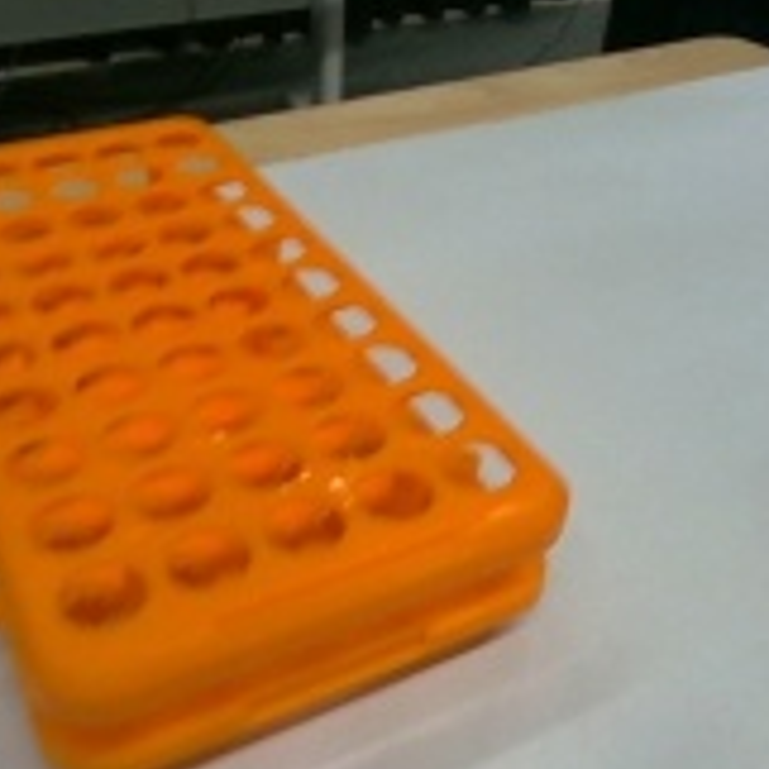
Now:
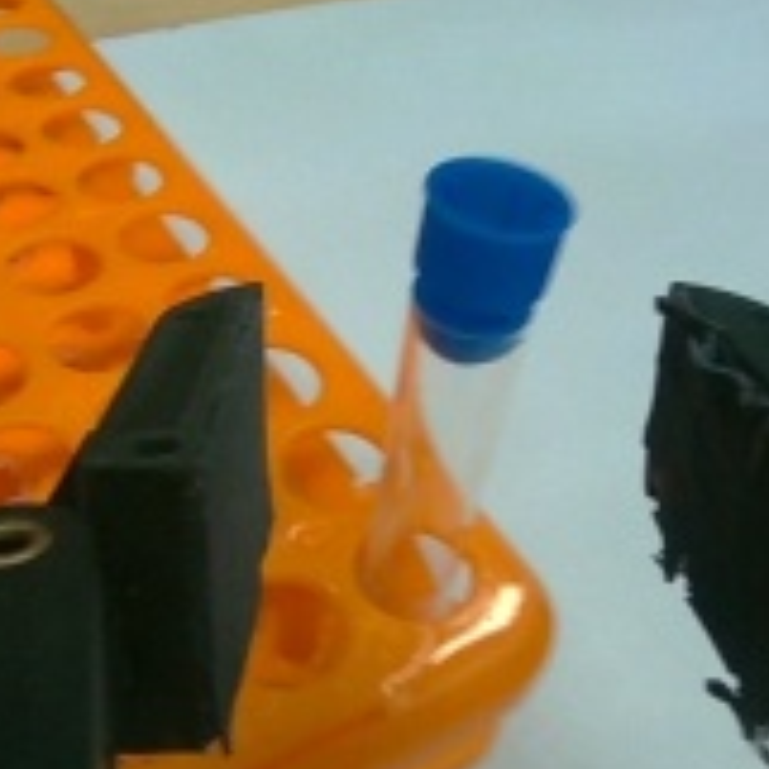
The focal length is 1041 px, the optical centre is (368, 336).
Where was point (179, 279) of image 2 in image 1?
[319, 307]
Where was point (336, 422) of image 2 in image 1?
[428, 386]
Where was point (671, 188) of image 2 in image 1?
[694, 260]
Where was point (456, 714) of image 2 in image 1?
[503, 544]
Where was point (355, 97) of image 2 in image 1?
[443, 203]
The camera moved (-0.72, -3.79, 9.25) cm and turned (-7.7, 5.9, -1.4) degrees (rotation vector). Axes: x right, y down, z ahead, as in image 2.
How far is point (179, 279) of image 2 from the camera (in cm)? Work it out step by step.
In image 1: (319, 307)
Lens distortion: small
Corrected for the turn = (319, 307) rotated by (7.7, -5.9, 1.4) degrees = (212, 162)
Disparity in y = 162 - 279 = -117 px
Pixels from centre = 162 - 336 = -174 px
Depth = (focal length * move down - pixels from centre * move ahead) / disparity = (1041 * (-3.79) - (-174) * 9.25) / (-117) = (-3945.39 - (-1609.5)) / (-117) = -2335.89 / (-117) = 20.0 cm
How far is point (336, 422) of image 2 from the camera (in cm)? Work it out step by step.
In image 1: (428, 386)
Lens distortion: small
Corrected for the turn = (428, 386) rotated by (7.7, -5.9, 1.4) degrees = (321, 246)
Disparity in y = 246 - 422 = -176 px
Pixels from centre = 246 - 336 = -90 px
Depth = (focal length * move down - pixels from centre * move ahead) / disparity = (1041 * (-3.79) - (-90) * 9.25) / (-176) = (-3945.39 - (-832.5)) / (-176) = -3112.89 / (-176) = 17.7 cm
